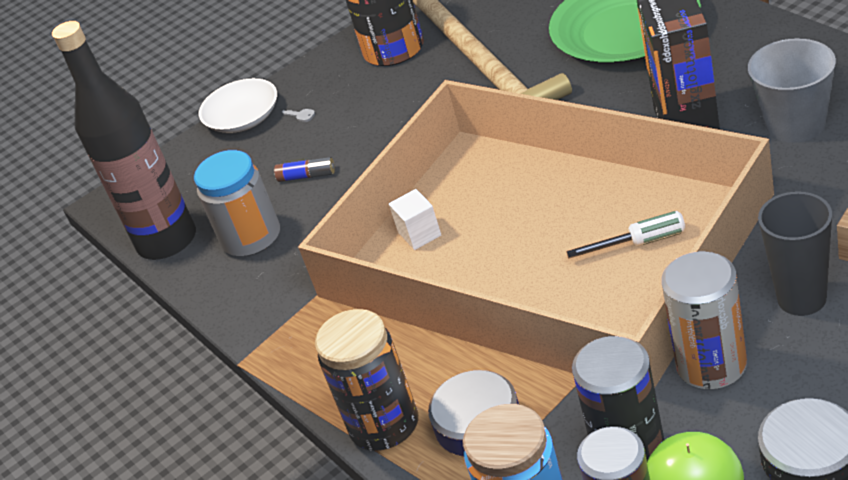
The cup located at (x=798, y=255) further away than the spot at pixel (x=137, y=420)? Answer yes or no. No.
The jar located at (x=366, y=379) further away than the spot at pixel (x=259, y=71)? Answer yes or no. No.
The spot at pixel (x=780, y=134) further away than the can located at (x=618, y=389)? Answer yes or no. Yes.
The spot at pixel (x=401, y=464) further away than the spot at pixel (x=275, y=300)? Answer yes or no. No.
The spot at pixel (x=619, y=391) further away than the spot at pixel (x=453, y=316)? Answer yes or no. No.
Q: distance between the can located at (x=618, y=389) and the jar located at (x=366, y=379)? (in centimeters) It's about 24cm.
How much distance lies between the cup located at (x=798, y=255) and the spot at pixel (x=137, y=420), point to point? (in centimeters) Approximately 158cm.
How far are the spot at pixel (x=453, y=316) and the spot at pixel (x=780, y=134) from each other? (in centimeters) Approximately 43cm.
